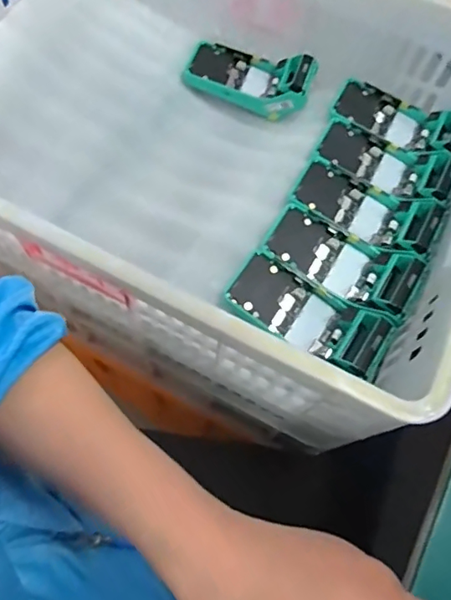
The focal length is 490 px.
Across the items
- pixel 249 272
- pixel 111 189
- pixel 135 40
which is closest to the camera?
pixel 249 272

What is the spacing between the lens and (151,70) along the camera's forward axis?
673mm

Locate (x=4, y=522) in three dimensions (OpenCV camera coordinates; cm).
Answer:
(-15.0, 14.9, 34.1)

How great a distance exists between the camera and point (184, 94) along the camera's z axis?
2.211ft

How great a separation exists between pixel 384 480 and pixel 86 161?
0.599 meters

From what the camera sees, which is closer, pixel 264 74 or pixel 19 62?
pixel 19 62

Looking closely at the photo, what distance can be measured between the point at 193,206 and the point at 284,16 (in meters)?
0.297

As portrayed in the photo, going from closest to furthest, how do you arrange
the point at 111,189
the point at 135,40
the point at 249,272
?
the point at 249,272 → the point at 111,189 → the point at 135,40

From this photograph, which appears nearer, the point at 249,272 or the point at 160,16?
the point at 249,272

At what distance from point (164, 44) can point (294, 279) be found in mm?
403

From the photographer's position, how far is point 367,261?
0.578 meters

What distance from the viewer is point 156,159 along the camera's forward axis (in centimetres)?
63.6

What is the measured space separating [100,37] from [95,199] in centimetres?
25.3

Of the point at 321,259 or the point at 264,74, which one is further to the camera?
the point at 264,74

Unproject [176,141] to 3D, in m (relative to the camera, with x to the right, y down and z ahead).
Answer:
(-0.065, -0.215, 0.649)

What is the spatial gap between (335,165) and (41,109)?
0.390 metres

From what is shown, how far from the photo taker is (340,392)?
0.373 m

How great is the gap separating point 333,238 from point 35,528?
41.3cm

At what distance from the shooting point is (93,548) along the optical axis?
374 mm

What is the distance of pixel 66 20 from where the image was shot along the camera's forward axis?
25.94 inches

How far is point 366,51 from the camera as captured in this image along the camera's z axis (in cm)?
62.5

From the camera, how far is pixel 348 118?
640 millimetres

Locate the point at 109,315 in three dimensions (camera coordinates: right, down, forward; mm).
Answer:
(-132, 16, 558)
